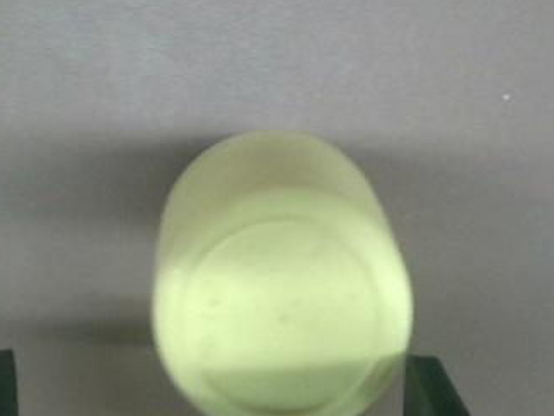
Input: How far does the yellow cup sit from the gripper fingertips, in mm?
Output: The yellow cup is 40 mm away.
